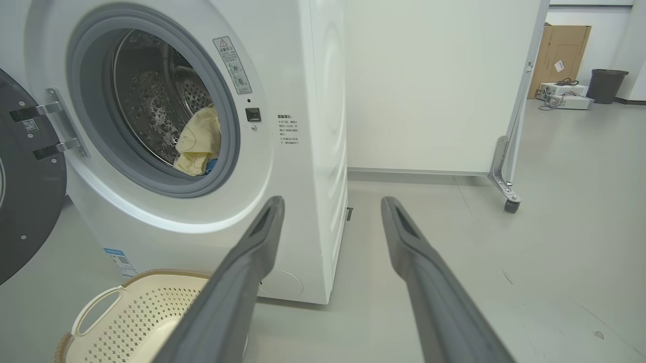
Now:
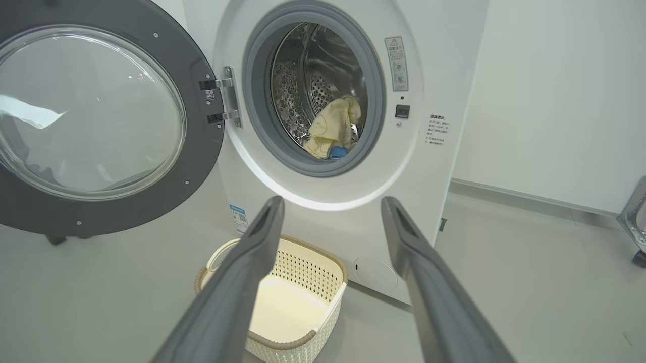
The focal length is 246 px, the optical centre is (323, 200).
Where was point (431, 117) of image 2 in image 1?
[278, 117]
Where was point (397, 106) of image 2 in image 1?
[247, 109]
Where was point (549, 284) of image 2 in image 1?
[442, 247]
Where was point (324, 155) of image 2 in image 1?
[199, 171]
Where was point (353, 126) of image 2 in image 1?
hidden
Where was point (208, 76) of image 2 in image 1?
[22, 104]
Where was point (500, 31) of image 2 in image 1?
[359, 25]
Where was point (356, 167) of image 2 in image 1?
[227, 179]
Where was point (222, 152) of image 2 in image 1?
[72, 190]
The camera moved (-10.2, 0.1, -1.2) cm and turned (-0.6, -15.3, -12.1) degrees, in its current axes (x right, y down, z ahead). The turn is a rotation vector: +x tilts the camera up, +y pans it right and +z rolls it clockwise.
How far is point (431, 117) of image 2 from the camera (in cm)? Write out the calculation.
Match in image 1: (278, 117)
Lens distortion: small
Without the rotation = (278, 117) rotated by (0.6, 15.3, 12.1) degrees = (362, 114)
Parallax in x = 362 − 431 = -69 px
Pixels from centre = 362 − 323 = 39 px
Depth = (focal length × move right − pixels from centre × move ahead) ÷ parallax = (246 × (-10.2) − 39 × (-1.2)) ÷ (-69) = (-2509.2 − (-46.8)) ÷ (-69) = -2462.4 ÷ (-69) = 35.7 cm
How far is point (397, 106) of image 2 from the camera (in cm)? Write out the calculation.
Match in image 1: (247, 109)
Lens distortion: small
Without the rotation = (247, 109) rotated by (0.6, 15.3, 12.1) degrees = (334, 103)
Parallax in x = 334 − 397 = -63 px
Pixels from centre = 334 − 323 = 11 px
Depth = (focal length × move right − pixels from centre × move ahead) ÷ parallax = (246 × (-10.2) − 11 × (-1.2)) ÷ (-63) = (-2509.2 − (-13.2)) ÷ (-63) = -2496 ÷ (-63) = 39.6 cm
